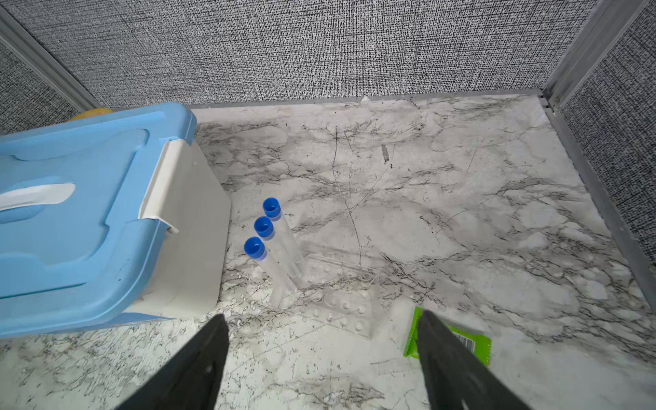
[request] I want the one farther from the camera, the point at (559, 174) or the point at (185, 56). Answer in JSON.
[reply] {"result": "point at (185, 56)"}
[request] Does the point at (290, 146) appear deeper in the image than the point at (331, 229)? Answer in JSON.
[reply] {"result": true}
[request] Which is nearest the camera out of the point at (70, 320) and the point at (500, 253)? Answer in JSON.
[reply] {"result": "point at (70, 320)"}
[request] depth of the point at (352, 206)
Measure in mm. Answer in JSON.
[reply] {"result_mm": 386}
